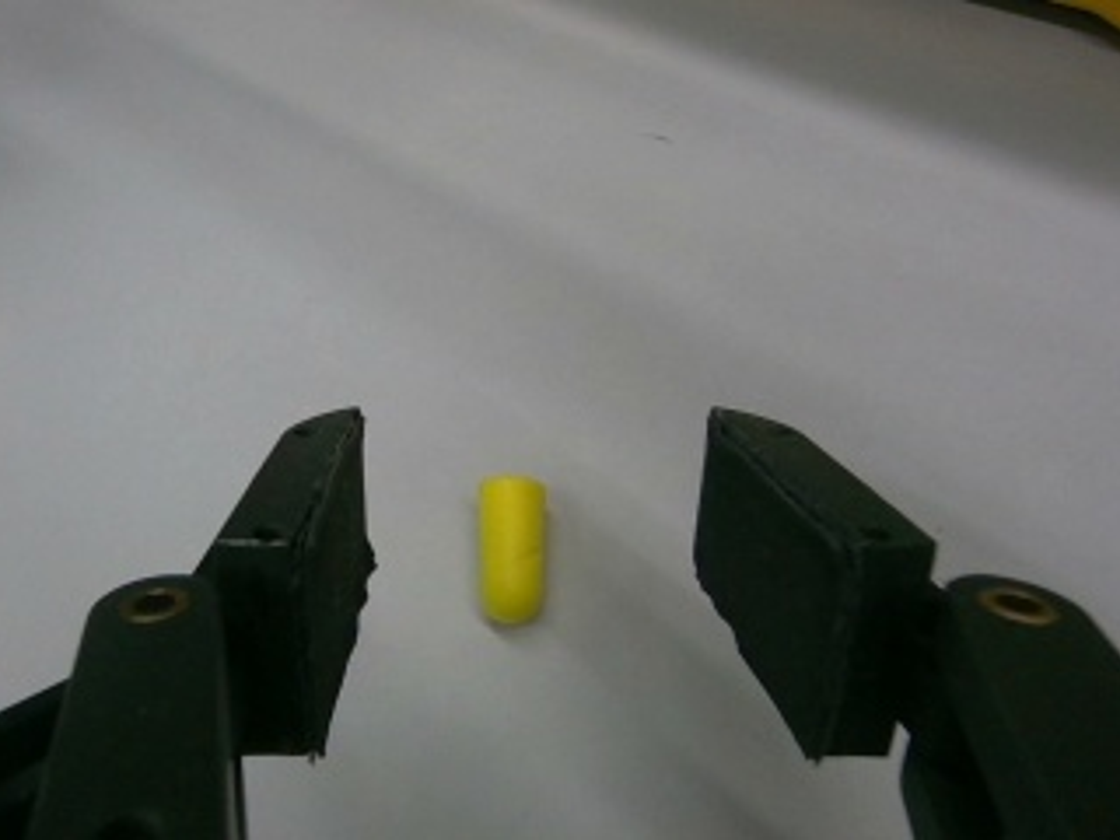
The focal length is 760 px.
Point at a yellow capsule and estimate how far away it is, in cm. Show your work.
Location: (512, 495)
Endpoints: (512, 477), (512, 621)
Apparent span = 621 - 477 = 144 px
Physical span ≈ 2.5 cm
Depth = focal length × physical span / apparent span = 760 × 2.5 / 144 = 13.2 cm
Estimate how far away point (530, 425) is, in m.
0.15
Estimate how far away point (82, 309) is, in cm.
18.8
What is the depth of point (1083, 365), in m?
0.14
